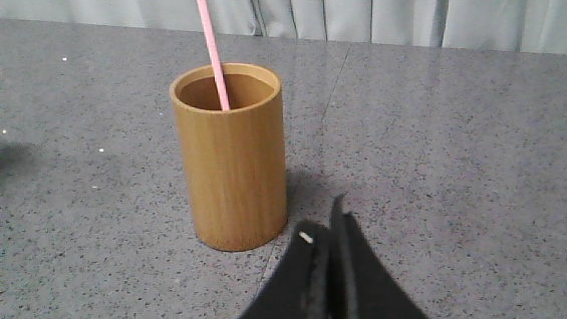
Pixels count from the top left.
### Where does the cup sit, left or right, with respect to the gripper?
Left

### Tell me whether the jaws would still fall short of the cup once pushed 30 centimeters along their axis.
No

